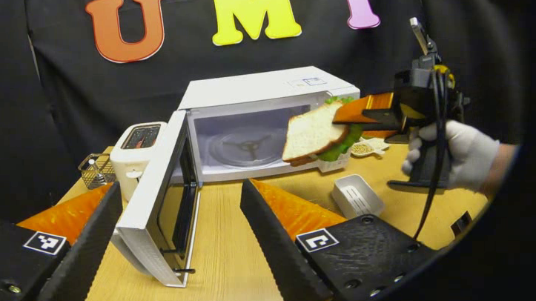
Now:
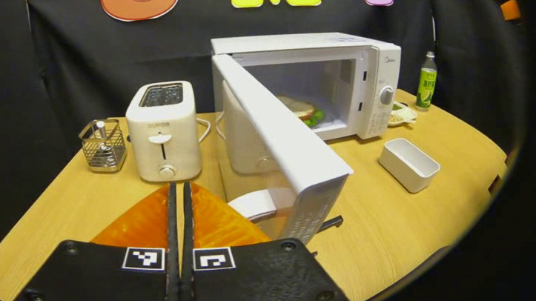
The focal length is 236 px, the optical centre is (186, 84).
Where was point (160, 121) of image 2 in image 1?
[134, 162]
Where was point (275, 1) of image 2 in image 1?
[255, 35]
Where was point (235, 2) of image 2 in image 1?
[216, 41]
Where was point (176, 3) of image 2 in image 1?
[161, 45]
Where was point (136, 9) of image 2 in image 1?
[127, 51]
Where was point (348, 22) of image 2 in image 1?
[330, 50]
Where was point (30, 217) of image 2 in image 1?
hidden
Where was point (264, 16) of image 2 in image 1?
[245, 52]
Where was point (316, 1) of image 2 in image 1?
[297, 31]
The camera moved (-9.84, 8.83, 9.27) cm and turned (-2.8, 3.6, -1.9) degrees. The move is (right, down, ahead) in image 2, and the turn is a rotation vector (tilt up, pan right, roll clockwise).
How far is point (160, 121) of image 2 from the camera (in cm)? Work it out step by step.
Match in image 1: (134, 162)
Lens distortion: too large to triangulate
Estimated depth ≈ 35.7 cm
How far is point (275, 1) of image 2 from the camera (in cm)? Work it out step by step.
Match in image 1: (255, 35)
Lens distortion: too large to triangulate
Estimated depth ≈ 72.8 cm
